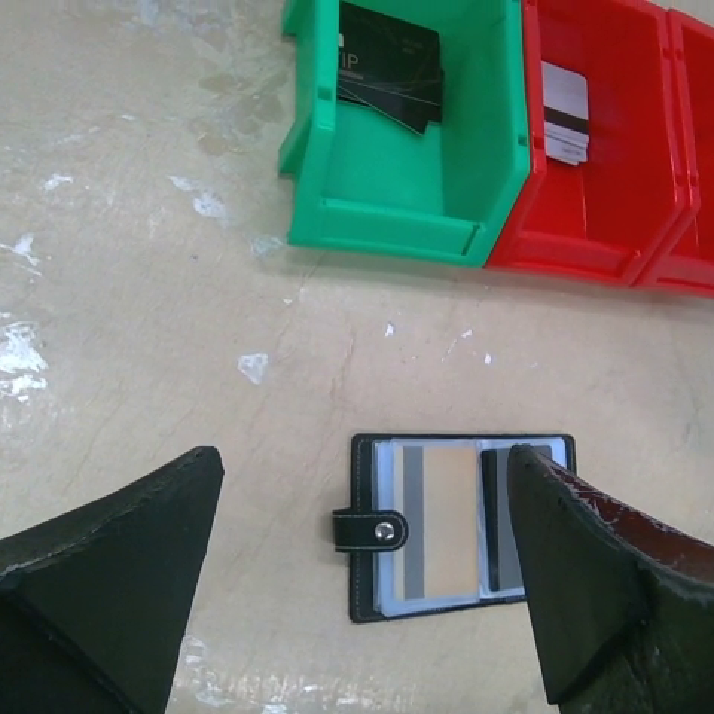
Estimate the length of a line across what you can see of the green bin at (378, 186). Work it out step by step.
Physical span ≈ 12.7 cm
Edges: (289, 133), (527, 133)
Span in pixels = 527 − 289 = 238 px
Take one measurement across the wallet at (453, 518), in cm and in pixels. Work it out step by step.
Physical span ≈ 10.1 cm
Edges: (453, 435), (453, 610)
Span in pixels = 610 − 435 = 175 px
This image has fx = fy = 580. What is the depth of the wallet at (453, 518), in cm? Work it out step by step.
Depth = focal length × physical span ÷ span in pixels = 580 × 10.1 ÷ 175 = 33.5 cm
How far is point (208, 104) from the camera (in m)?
0.324
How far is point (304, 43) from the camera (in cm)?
31.2
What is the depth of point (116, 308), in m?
0.290
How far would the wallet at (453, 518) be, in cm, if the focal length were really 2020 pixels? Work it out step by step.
Depth = focal length × physical span ÷ span in pixels = 2020 × 10.1 ÷ 175 = 116.6 cm
